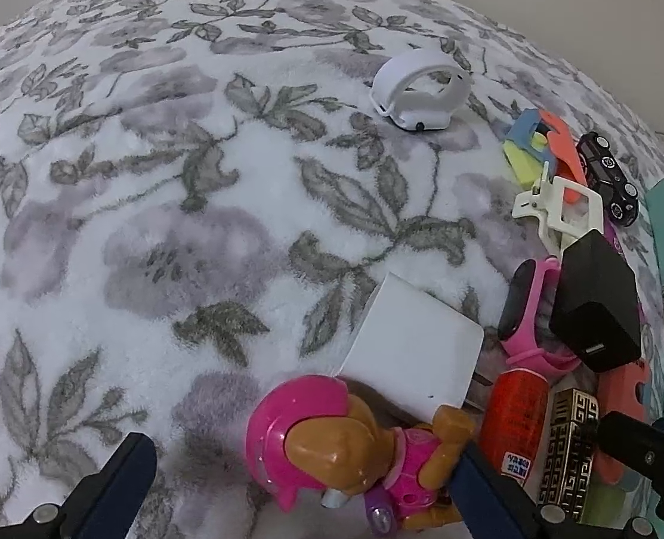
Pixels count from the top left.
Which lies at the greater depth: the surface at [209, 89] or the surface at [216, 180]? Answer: the surface at [209, 89]
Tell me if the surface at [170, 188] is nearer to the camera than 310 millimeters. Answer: yep
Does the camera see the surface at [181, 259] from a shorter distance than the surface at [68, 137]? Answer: yep
